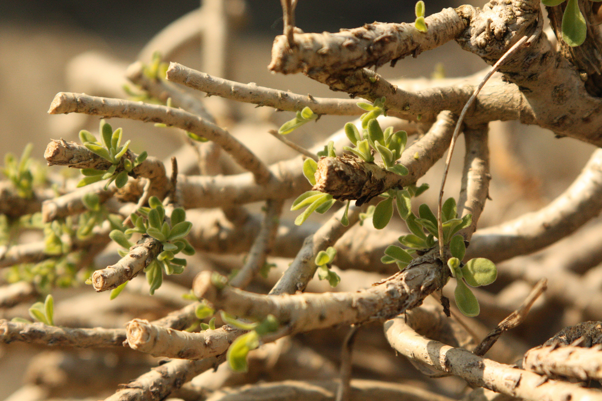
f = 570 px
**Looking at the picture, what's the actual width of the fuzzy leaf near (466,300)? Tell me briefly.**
Roughly 8 mm.

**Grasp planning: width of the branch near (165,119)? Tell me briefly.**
Approximately 9 mm.

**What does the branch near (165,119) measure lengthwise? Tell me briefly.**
About 114 mm, I think.

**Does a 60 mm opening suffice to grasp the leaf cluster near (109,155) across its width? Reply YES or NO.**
YES

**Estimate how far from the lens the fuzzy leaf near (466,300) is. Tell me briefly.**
I'd say 229 mm.

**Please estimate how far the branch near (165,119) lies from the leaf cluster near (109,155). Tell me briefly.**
I get 40 mm.

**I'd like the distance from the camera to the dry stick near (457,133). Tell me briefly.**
Close to 246 mm.

